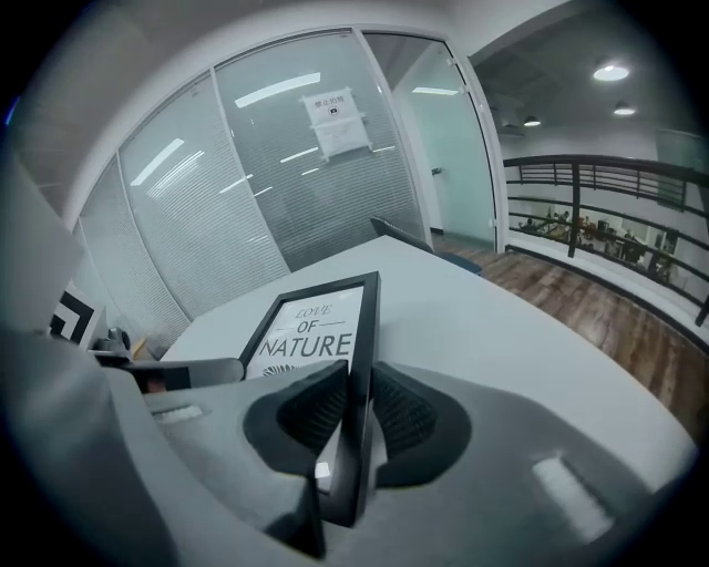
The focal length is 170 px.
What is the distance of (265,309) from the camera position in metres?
0.447

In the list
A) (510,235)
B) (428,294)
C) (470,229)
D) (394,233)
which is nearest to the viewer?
(428,294)

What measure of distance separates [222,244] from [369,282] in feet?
3.958

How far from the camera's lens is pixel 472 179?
4.525ft

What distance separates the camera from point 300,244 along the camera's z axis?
1.075 m

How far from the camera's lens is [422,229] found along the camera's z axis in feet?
3.993

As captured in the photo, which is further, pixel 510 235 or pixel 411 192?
pixel 510 235

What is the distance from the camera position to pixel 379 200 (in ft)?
3.504

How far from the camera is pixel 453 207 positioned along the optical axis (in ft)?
6.003

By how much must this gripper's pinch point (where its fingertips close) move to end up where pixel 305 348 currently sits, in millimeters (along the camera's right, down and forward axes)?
(-41, 10, 38)

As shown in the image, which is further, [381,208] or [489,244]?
[489,244]

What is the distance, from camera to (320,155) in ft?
2.867

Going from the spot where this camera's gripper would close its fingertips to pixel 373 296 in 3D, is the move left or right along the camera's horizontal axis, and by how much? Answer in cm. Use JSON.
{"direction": "right", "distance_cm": 2.3}

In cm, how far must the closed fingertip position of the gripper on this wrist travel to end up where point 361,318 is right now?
4.4

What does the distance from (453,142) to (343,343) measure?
2137mm

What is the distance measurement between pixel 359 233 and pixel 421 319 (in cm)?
98.0

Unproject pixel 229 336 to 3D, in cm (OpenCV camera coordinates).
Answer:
(-34.6, 15.4, 37.8)

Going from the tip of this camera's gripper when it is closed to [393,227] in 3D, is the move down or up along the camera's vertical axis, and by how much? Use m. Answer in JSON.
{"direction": "up", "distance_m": 0.257}

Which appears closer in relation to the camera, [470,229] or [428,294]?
[428,294]

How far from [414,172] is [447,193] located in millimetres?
1118

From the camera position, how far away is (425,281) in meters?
0.309

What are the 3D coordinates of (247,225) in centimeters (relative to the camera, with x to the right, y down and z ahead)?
(-69.6, -34.4, 92.5)

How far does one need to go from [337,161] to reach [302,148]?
0.733ft

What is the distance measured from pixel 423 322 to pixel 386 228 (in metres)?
0.536

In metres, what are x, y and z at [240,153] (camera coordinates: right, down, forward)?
(-0.708, -0.768, 0.751)

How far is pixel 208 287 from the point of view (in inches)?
39.57

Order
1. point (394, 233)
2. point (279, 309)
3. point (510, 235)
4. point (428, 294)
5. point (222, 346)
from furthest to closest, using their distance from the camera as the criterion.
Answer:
point (510, 235)
point (394, 233)
point (222, 346)
point (428, 294)
point (279, 309)
